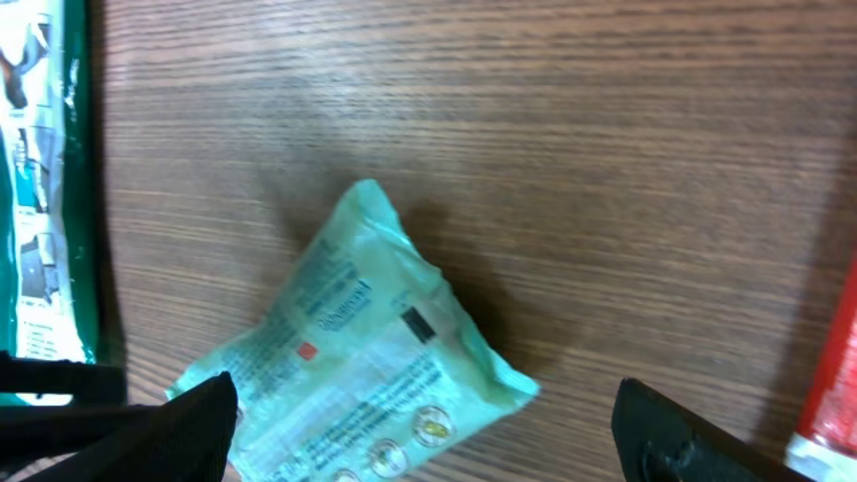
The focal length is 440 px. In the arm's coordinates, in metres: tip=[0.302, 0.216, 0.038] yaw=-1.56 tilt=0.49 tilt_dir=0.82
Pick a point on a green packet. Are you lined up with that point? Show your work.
Green packet: at (372, 379)
Going straight down, the gripper lands at: (460, 356)
Error right in the image ≈ -0.025 m
Error up in the image ≈ -0.010 m
Image right, in the arm's axes = (cos(yaw), sin(yaw)) = (cos(-1.56), sin(-1.56)) = (0.011, -1.000)
Image up, in the arm's axes = (-sin(yaw), cos(yaw)) = (1.000, 0.011)
Move = error right * image right + error up * image up = -0.025 * (0.011, -1.000) + (-0.010) * (1.000, 0.011) = (-0.010, 0.025) m
New position = tip + move = (0.302, 0.216) + (-0.010, 0.025) = (0.292, 0.241) m
Length of the move = sqrt((-0.010)^2 + 0.025^2) = 0.027 m
Lined up (within 0.02 m)? 0.027 >= 0.02, so no
